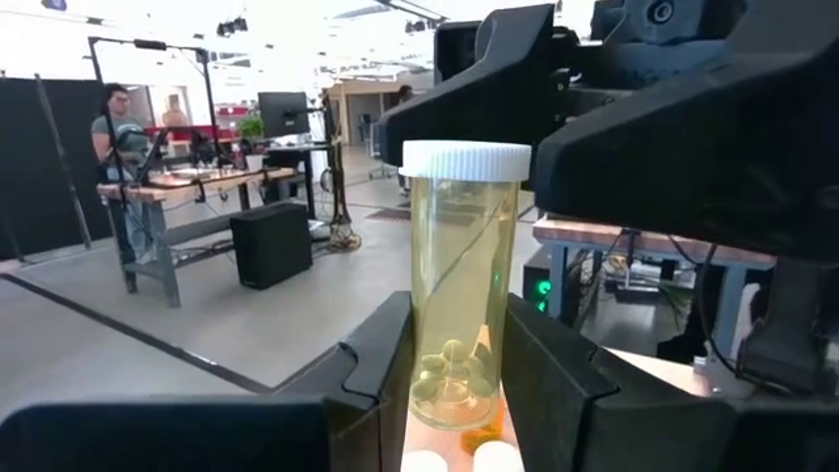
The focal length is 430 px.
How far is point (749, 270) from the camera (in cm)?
135.5
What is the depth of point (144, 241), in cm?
329.0
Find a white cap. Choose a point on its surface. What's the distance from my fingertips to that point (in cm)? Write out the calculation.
Where the fingertips would meet: at (461, 313), depth: about 11.0 cm
White cap: at (473, 161), depth: about 7.9 cm
Forward = object depth - fingertip depth = 7.9 - 11.0 = -3.1 cm
Right of the fingertips: about 0.0 cm
Down from the fingertips: about -3.3 cm
Total distance = sqrt(forward^2 + right^2 + down^2) = sqrt((-3.1)^2 + 0.0^2 + (-3.3)^2) = 4.5 cm
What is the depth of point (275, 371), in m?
2.282
